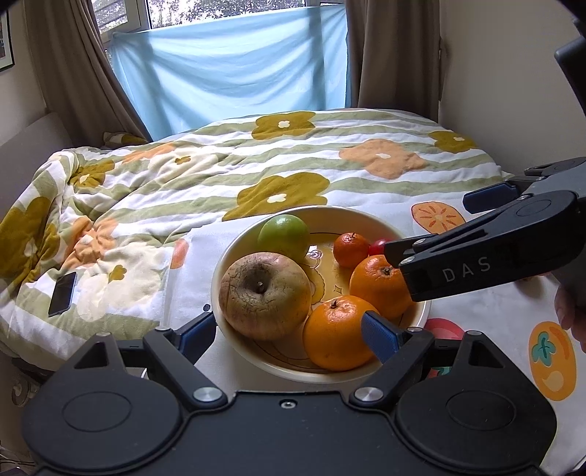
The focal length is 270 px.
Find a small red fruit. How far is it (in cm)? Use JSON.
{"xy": [351, 246], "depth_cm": 25.8}
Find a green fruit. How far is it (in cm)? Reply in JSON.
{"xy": [285, 233], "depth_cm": 25.6}
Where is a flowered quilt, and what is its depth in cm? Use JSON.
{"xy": [108, 217], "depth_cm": 74.4}
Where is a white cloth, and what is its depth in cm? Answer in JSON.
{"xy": [507, 311], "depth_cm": 21.7}
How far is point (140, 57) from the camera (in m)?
1.018
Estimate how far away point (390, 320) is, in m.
0.214
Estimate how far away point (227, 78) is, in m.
1.217
